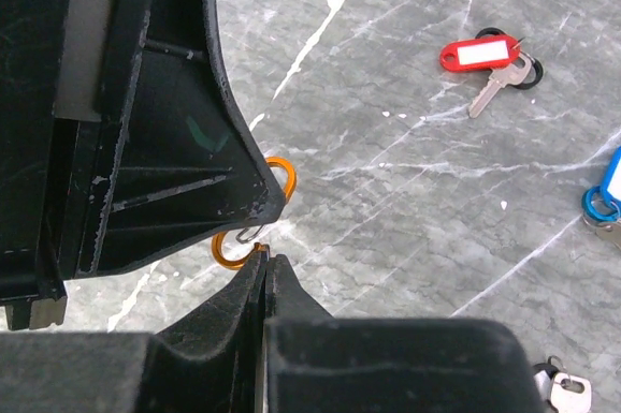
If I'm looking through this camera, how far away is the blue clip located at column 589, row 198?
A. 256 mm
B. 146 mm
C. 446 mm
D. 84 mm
A

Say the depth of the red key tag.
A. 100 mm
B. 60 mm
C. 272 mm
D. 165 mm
C

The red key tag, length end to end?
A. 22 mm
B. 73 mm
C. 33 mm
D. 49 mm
D

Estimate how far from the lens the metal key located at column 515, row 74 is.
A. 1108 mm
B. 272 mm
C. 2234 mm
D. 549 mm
B

